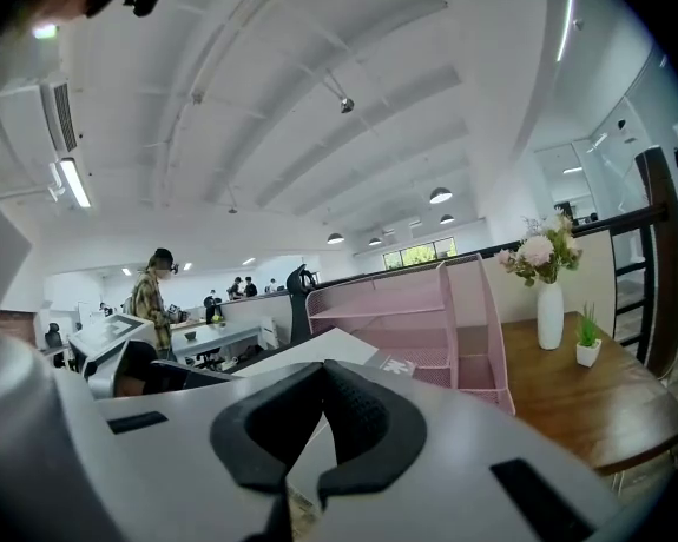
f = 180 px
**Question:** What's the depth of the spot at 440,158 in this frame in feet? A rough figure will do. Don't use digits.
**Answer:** twelve feet

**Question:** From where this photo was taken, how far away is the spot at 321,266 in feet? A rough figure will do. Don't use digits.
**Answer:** nineteen feet

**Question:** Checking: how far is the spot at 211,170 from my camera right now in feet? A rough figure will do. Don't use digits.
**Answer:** nine feet

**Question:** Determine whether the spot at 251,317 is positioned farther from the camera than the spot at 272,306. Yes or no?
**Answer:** yes

